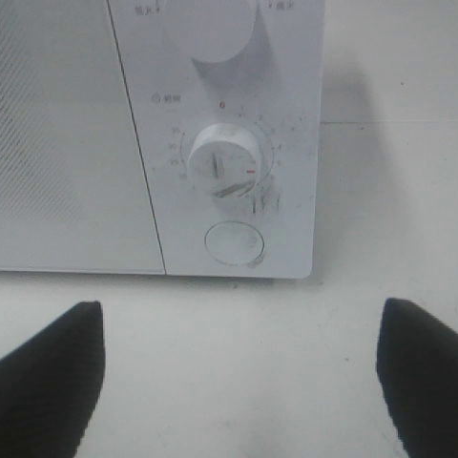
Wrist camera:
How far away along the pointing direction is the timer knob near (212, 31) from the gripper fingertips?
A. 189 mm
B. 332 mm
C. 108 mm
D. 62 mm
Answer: C.
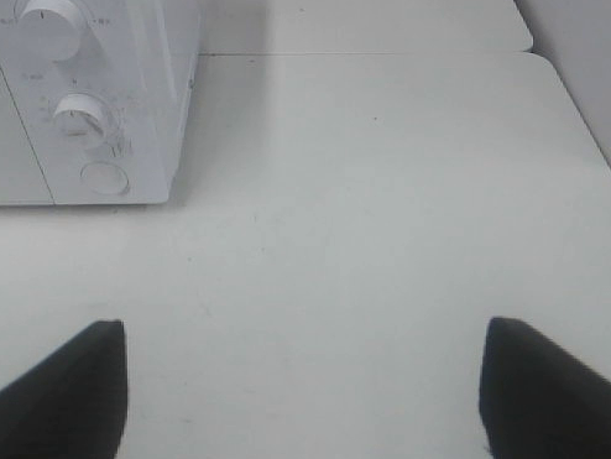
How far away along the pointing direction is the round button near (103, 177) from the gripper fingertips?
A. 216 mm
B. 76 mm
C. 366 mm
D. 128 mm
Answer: C.
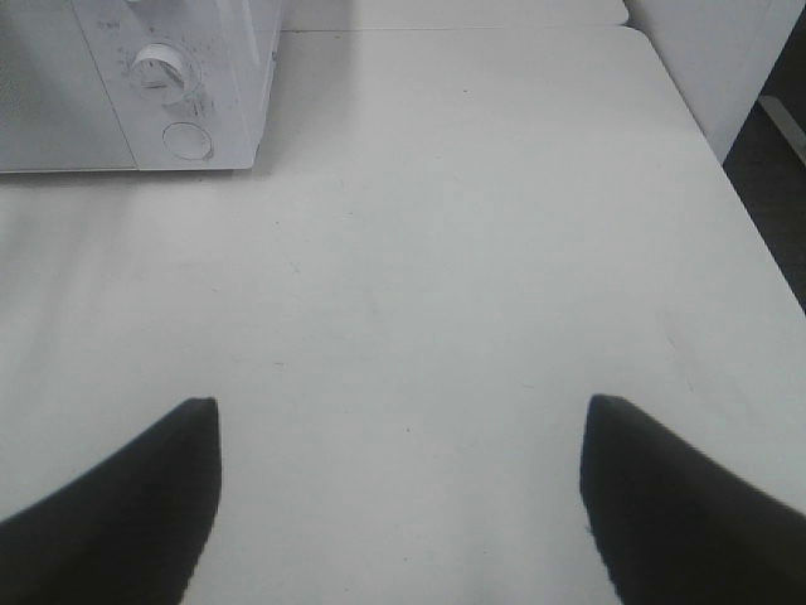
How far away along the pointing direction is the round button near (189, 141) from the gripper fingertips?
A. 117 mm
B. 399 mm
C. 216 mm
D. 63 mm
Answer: B.
